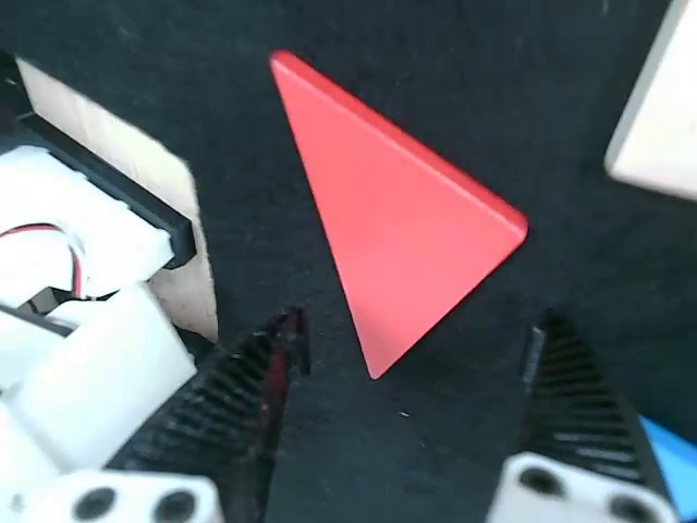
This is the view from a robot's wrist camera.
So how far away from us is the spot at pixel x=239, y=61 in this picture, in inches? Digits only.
4.7
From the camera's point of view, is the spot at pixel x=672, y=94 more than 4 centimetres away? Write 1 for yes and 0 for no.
1
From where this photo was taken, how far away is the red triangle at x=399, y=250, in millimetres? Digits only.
127
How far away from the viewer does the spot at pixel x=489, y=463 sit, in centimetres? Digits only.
17.1
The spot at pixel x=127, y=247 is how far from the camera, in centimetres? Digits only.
15.0
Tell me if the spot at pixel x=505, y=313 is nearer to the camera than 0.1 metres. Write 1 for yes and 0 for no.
0
